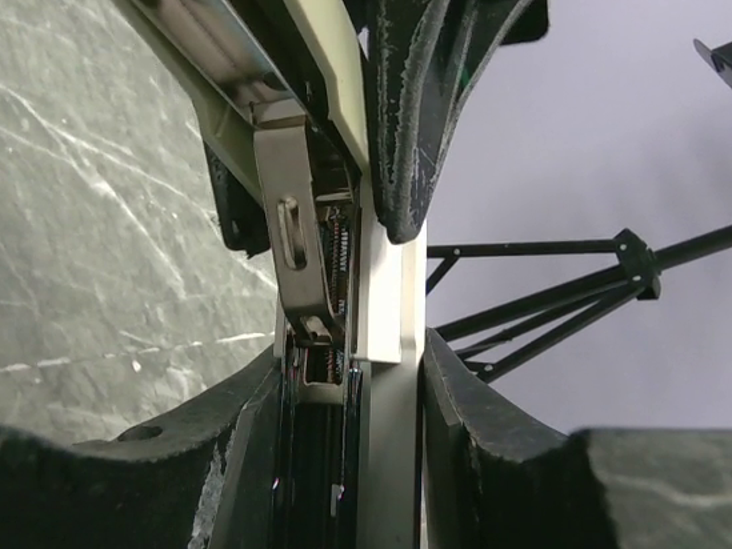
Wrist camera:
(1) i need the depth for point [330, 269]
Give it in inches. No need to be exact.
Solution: 4 in.
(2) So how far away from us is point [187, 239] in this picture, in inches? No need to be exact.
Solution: 16 in.
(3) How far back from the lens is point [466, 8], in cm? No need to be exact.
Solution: 11 cm.
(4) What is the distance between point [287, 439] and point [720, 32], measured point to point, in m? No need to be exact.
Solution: 0.73 m.
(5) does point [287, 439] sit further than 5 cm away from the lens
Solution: Yes.
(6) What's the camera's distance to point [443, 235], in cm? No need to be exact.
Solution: 75 cm.
